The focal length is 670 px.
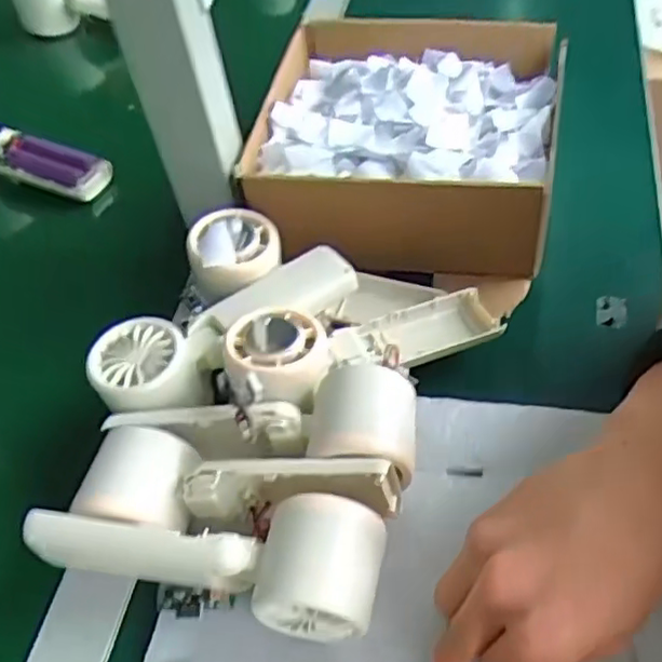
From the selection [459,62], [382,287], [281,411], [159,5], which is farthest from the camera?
[459,62]

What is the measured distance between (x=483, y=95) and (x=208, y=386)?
0.304 m

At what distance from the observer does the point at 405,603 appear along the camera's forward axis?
1.033 feet

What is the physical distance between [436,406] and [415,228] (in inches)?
5.11

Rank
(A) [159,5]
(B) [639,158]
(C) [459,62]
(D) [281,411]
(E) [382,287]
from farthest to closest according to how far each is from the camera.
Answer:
1. (B) [639,158]
2. (C) [459,62]
3. (E) [382,287]
4. (A) [159,5]
5. (D) [281,411]

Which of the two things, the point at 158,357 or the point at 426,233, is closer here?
the point at 158,357

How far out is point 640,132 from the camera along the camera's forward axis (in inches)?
32.74

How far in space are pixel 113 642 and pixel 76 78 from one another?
0.664 metres

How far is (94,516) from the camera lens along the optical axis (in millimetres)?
316

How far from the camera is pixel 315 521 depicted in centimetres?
29.0

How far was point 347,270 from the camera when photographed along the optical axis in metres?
0.435

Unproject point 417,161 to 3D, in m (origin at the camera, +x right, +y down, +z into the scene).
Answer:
(0.059, -0.104, 0.460)

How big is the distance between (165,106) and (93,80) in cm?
41.4

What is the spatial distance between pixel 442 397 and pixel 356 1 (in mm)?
888

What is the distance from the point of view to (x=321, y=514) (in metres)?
0.293

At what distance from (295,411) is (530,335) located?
0.178 meters

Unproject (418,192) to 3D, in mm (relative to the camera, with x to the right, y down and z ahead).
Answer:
(57, -82, 442)

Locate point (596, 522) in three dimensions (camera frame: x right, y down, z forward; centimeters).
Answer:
(9.4, 6.6, 21.8)

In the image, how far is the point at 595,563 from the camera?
211mm

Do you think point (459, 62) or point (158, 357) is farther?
point (459, 62)

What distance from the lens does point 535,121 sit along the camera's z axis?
0.499 m

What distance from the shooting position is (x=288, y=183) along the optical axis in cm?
46.1

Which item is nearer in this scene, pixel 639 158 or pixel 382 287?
pixel 382 287
